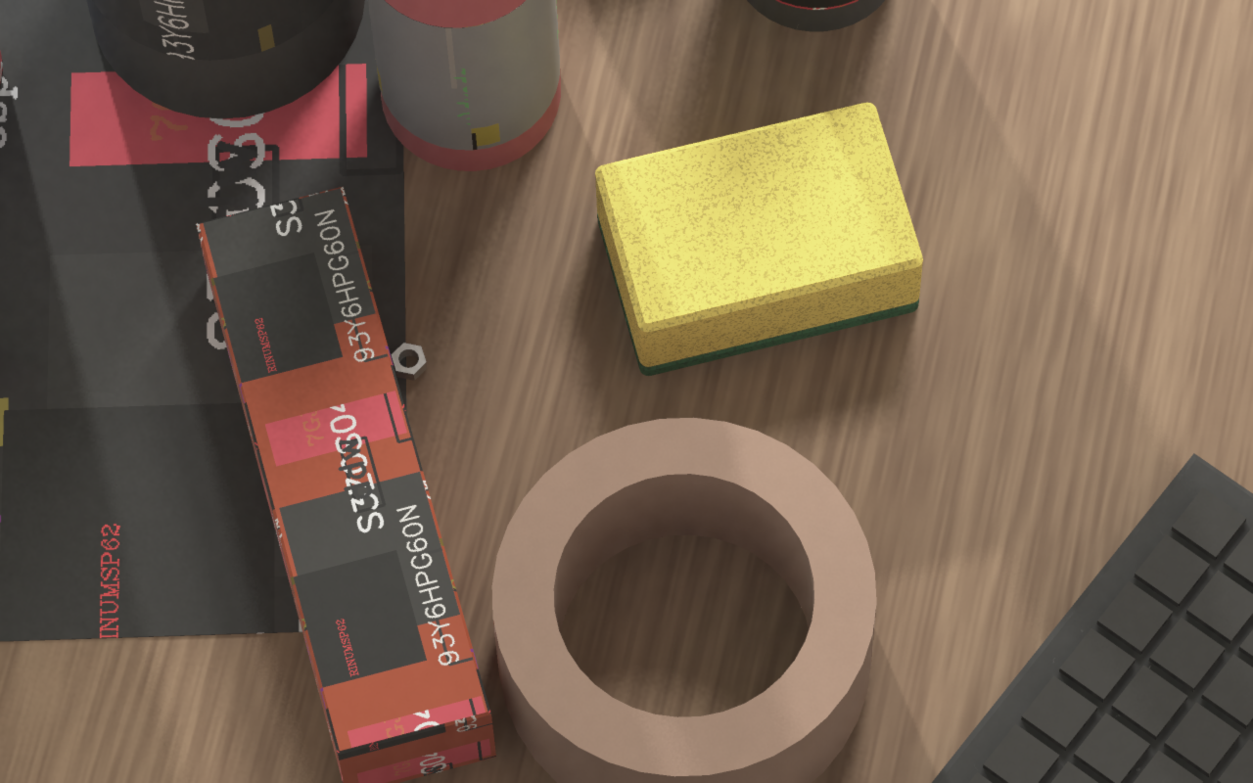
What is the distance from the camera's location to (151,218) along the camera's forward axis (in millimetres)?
1529

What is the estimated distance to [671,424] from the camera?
1446mm

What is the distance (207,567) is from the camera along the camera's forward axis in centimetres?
148.1

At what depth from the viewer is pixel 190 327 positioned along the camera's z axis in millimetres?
1514

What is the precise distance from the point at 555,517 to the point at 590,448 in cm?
2.4

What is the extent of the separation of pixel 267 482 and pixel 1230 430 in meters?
0.295

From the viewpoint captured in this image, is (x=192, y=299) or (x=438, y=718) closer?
(x=438, y=718)

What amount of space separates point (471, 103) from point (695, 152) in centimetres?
7.0

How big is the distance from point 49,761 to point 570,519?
0.568 feet

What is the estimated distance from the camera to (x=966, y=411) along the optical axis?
4.917ft

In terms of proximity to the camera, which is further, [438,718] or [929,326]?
[929,326]

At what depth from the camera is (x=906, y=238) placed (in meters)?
1.483

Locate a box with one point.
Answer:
[347,491]

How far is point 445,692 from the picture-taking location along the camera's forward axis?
4.669ft

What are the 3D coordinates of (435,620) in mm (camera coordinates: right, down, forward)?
(-56, 67, 1432)

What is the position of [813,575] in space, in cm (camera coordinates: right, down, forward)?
(5.5, 5.3, 142.6)

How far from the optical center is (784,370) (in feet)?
4.939
